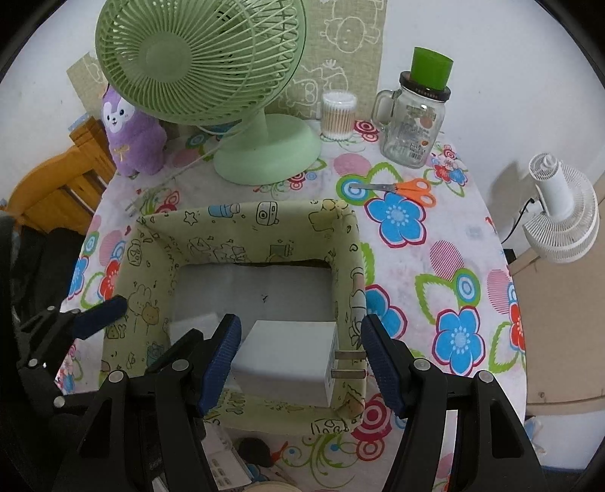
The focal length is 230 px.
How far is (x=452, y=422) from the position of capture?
16.6 centimetres

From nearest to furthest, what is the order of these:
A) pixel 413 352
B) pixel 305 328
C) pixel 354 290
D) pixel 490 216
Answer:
1. pixel 305 328
2. pixel 354 290
3. pixel 413 352
4. pixel 490 216

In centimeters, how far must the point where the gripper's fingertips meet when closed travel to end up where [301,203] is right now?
8.7

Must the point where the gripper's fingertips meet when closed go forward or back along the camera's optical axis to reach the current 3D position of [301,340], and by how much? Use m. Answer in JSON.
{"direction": "back", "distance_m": 0.027}

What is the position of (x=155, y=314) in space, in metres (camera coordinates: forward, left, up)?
(0.195, 0.144, -0.055)

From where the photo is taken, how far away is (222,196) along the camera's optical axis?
310 mm

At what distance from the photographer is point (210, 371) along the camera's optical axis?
2.82 inches

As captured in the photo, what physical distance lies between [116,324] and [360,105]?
0.484m

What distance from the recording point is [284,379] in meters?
0.090

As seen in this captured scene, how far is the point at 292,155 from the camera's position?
315mm

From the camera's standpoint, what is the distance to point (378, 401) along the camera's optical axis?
0.190 meters

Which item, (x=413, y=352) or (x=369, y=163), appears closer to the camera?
(x=413, y=352)

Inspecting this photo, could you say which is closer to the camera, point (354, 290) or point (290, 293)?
point (354, 290)

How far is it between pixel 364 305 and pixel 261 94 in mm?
203

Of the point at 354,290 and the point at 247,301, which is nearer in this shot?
the point at 354,290

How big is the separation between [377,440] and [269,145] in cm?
40.0

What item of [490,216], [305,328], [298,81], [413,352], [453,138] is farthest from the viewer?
[453,138]

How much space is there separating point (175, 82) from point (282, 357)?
22.2 centimetres

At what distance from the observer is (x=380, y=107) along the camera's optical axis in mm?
277

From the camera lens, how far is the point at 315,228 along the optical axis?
18.5 cm

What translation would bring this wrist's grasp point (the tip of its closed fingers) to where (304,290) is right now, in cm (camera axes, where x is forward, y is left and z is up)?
(10.7, -0.2, 0.4)

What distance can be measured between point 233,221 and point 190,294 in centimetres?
11.3

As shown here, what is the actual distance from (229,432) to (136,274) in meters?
0.180

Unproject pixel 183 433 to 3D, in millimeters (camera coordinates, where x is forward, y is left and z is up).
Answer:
(43, 31, -46)

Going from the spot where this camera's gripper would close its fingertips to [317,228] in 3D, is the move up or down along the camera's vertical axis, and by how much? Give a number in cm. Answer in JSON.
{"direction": "up", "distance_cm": 6.1}

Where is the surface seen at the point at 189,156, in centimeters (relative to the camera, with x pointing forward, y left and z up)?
(36.0, 20.2, 18.6)

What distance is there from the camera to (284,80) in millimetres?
165
